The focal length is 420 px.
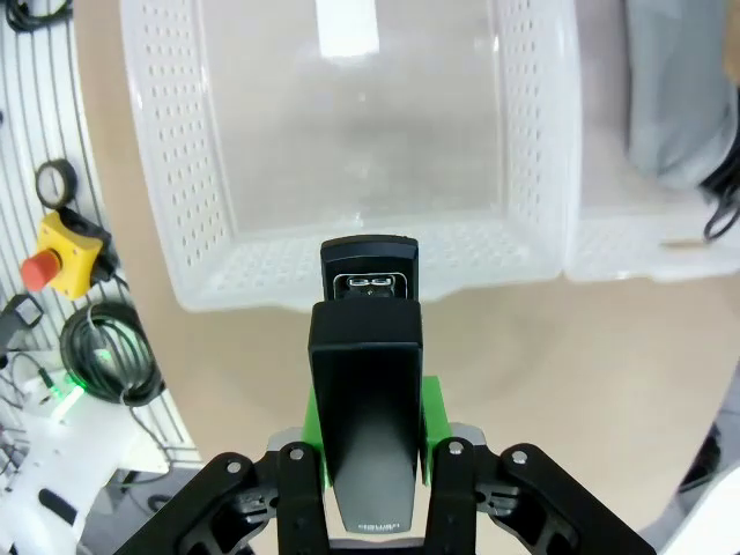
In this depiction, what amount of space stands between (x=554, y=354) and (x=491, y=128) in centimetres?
18.9

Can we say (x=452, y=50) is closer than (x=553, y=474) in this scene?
No

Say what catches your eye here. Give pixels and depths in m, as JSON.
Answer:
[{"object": "black stapler", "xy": [368, 427], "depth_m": 0.104}]

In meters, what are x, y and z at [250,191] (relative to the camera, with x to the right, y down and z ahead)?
(-0.080, -0.063, 0.267)

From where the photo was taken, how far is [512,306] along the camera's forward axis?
304 millimetres

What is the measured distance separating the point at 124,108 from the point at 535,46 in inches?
10.44

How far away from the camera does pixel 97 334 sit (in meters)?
0.460

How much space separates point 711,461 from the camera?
1.141 meters

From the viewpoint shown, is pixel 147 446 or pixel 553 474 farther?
pixel 147 446

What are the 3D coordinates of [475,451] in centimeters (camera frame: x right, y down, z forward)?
(2.9, 4.5, 10.7)

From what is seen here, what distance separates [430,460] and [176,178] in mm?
191

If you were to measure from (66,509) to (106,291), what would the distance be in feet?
0.907

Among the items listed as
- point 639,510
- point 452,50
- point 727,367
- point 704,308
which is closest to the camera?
point 452,50

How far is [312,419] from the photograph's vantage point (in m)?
0.118

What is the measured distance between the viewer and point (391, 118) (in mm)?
246

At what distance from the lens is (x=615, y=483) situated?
16.11 inches

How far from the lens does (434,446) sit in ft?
0.357

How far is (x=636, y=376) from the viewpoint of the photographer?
33.5 cm
